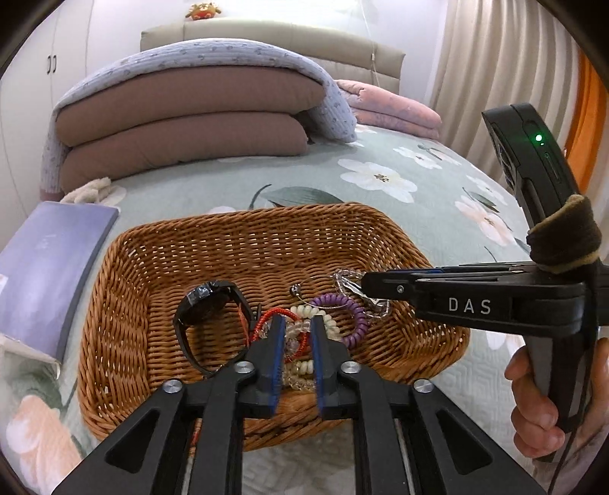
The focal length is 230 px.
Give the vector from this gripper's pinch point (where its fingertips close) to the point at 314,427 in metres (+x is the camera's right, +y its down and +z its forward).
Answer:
(0.008, 0.050, -0.033)

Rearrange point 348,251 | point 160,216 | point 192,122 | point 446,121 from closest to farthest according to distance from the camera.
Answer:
point 348,251 → point 160,216 → point 192,122 → point 446,121

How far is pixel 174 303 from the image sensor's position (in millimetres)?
193

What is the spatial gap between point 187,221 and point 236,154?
0.330 m

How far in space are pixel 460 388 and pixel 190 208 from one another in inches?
16.03

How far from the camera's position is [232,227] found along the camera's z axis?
0.691 feet

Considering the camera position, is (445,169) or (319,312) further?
(445,169)

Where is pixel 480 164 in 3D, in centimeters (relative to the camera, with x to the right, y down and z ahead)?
(137.3, -72.6, 127.4)

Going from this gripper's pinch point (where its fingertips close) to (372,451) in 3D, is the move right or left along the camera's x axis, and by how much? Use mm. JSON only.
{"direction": "right", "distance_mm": 19}

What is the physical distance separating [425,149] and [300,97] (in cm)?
71.3

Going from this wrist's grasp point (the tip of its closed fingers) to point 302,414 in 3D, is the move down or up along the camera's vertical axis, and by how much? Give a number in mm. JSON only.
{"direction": "down", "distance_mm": 43}

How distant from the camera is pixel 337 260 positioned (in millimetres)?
255

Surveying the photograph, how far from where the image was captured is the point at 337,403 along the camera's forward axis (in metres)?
0.067

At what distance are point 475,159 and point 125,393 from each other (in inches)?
81.98

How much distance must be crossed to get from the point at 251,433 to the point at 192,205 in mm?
318

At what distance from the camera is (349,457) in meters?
0.126

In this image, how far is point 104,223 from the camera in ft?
0.832

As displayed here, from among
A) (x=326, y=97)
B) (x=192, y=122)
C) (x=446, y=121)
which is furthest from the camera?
(x=446, y=121)

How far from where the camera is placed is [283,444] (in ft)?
0.430

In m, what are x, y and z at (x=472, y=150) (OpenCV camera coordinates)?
(1.333, -0.846, 1.303)

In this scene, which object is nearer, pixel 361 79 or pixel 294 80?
pixel 294 80

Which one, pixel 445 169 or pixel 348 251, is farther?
pixel 445 169

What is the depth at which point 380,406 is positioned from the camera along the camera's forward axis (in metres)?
0.058

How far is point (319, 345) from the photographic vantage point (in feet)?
0.311

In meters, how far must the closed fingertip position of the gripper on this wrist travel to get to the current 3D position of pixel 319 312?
0.046

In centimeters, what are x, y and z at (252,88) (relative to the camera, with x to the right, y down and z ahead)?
(-9.7, -35.4, 38.0)

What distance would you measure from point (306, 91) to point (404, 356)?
532 mm
